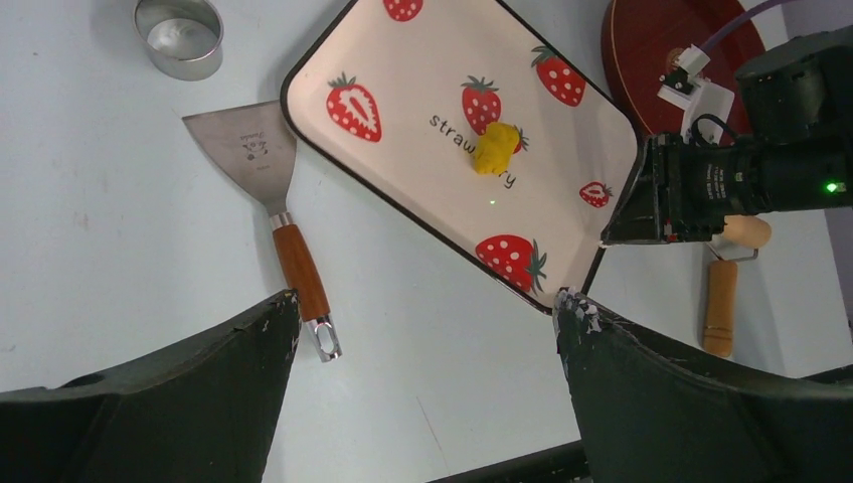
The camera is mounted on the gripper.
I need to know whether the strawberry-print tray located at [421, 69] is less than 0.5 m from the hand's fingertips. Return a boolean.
true
